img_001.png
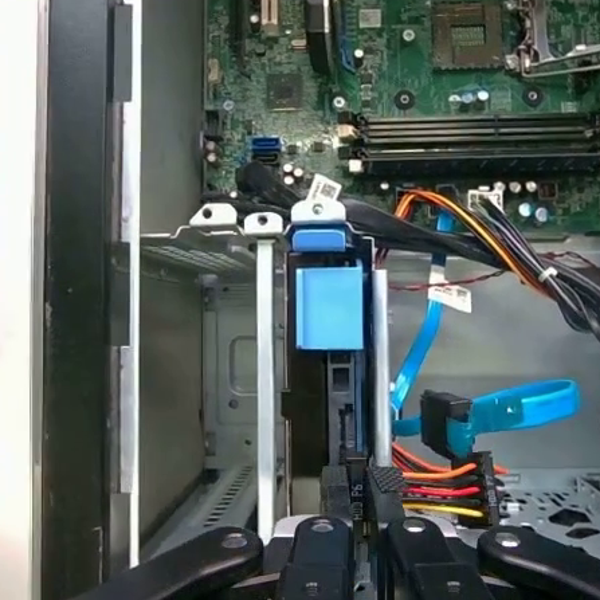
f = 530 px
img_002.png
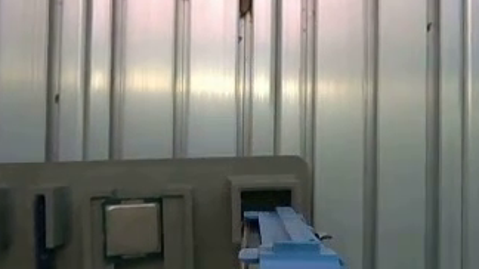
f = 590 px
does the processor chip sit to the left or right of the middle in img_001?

Right.

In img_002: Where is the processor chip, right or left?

Left.

